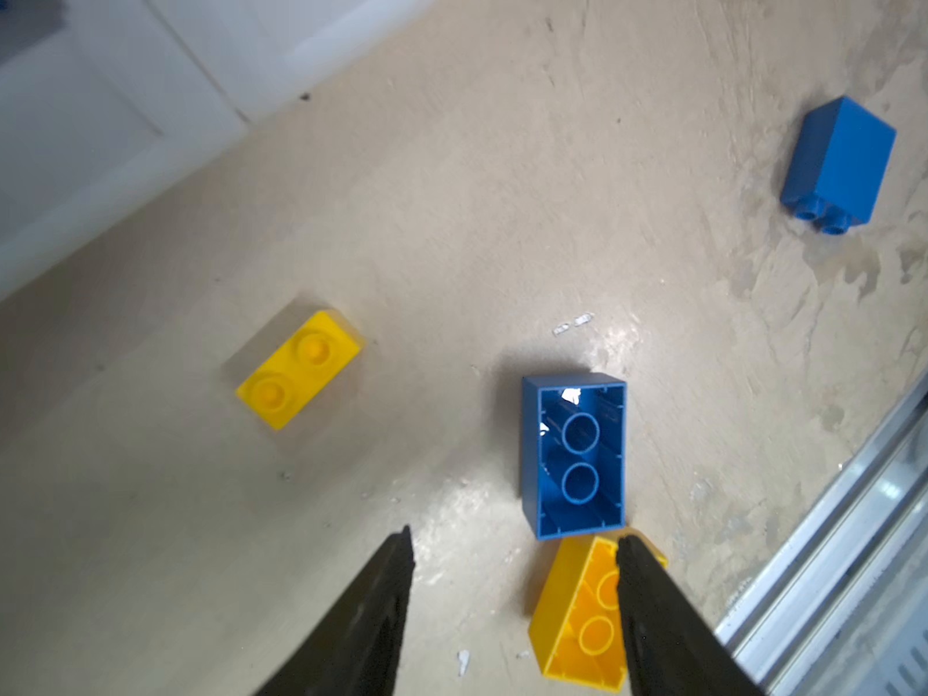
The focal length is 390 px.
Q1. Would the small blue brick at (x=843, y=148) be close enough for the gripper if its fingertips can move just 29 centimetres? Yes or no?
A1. Yes

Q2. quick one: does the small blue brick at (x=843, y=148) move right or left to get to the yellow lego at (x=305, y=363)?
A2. Left

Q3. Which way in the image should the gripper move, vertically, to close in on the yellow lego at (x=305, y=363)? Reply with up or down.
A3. Up

